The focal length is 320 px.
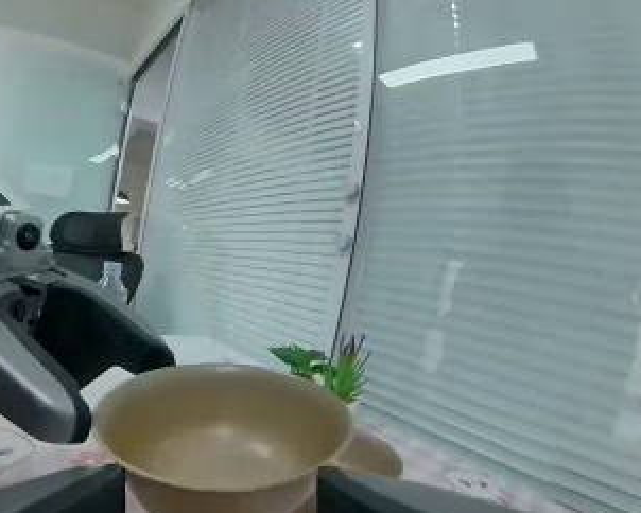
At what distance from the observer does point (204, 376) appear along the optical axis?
130 mm

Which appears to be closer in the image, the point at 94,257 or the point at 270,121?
the point at 270,121

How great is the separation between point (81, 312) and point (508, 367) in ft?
1.66

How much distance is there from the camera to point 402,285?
55.2cm

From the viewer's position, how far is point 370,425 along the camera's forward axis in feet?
1.51

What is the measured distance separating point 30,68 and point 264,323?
231.1 centimetres

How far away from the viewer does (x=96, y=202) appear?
180.1 cm

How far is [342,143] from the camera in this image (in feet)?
2.20

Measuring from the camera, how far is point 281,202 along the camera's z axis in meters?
0.76

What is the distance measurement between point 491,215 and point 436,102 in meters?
0.22

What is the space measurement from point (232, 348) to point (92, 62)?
2287mm

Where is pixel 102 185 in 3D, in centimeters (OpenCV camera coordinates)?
(-141.1, -54.2, 182.8)

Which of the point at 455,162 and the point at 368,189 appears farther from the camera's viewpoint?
the point at 368,189

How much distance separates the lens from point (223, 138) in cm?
97.7

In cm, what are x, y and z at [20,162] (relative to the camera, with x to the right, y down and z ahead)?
(-176.4, -69.2, 141.0)

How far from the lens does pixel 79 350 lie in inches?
6.51

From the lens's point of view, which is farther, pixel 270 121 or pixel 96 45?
pixel 96 45

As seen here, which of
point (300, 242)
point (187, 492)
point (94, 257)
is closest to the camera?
point (187, 492)

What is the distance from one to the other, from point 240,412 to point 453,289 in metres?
0.44

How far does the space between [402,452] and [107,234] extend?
1049 mm

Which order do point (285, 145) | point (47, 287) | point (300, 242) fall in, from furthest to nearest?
point (285, 145), point (300, 242), point (47, 287)

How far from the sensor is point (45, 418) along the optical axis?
78 millimetres

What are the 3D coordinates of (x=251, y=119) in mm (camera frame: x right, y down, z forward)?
(-180, -398, 899)
